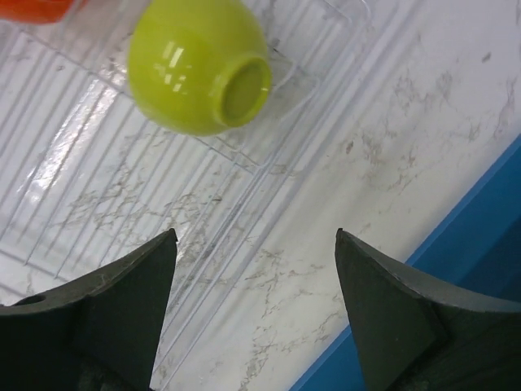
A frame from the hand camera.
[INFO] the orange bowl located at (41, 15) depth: 22 centimetres
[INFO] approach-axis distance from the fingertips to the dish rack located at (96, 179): 14 centimetres
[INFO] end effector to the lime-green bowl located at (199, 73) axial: 10 centimetres
